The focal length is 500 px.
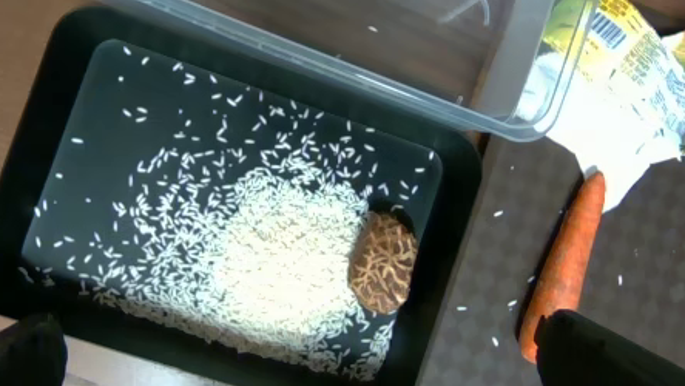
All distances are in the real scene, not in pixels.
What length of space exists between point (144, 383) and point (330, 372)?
0.12 meters

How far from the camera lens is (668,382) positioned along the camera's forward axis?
71 millimetres

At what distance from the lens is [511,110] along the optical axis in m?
0.29

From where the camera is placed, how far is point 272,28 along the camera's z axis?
328 millimetres

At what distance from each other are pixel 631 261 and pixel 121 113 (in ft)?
1.21

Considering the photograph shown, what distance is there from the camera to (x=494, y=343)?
14.26 inches

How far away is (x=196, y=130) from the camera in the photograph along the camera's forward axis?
32.2 centimetres

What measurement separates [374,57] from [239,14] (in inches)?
3.74

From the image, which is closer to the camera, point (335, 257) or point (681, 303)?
point (335, 257)

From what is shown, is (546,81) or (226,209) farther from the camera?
(226,209)

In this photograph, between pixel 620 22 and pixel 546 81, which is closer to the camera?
pixel 546 81

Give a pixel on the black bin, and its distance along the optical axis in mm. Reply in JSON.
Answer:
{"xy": [22, 238], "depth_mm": 304}

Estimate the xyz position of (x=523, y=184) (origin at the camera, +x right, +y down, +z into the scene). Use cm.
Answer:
(12.6, -0.7, 36.2)

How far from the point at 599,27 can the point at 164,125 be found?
0.29 m

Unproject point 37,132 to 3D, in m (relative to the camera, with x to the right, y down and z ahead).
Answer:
(-0.187, -0.037, 0.290)

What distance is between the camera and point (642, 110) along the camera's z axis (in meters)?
0.34

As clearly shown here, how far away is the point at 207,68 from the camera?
0.32 metres

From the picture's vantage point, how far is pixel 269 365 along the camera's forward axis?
333mm
